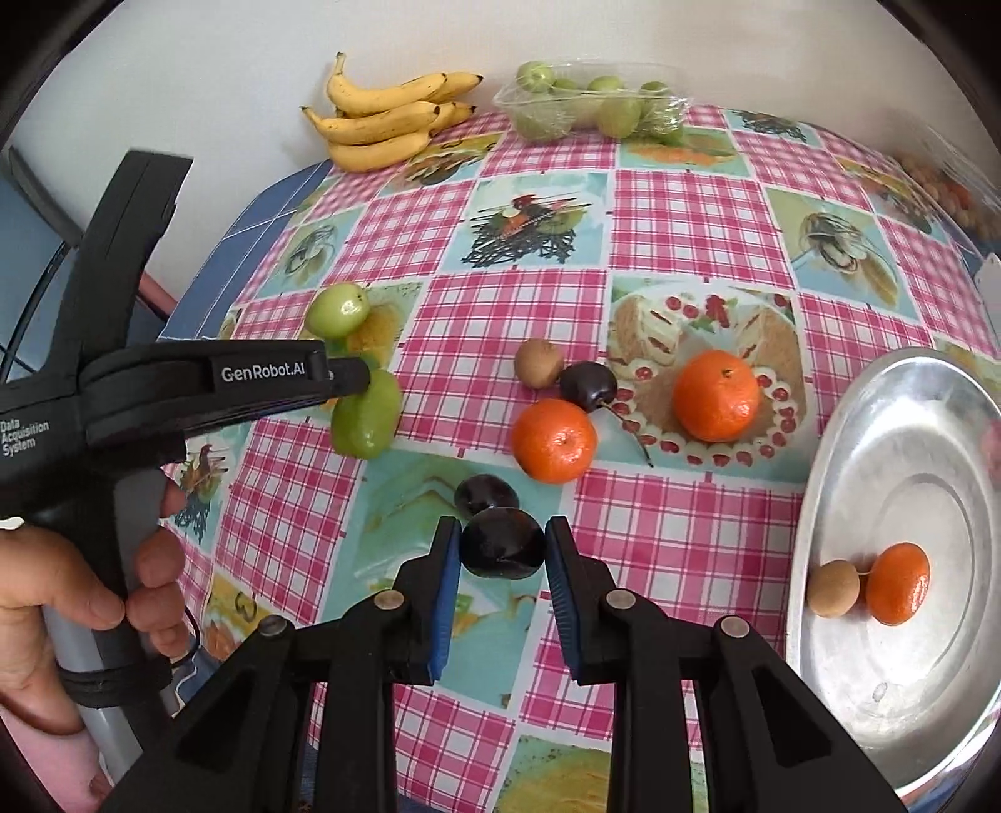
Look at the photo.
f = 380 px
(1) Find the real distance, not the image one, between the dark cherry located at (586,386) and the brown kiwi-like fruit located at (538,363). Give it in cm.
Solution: 2.6 cm
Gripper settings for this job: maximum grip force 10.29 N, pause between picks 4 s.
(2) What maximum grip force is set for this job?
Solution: The maximum grip force is set to 10.29 N.
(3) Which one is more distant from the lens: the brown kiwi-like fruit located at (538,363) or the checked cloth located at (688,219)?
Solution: the checked cloth
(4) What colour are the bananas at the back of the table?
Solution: Yellow
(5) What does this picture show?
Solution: A black gripper holds a dark round fruit over a table with a pink checked cover, with other fruit and a metal tray around it, while a hand holds another black device on the left.
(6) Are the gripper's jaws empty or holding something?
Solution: The jaws are holding a dark, round fruit.
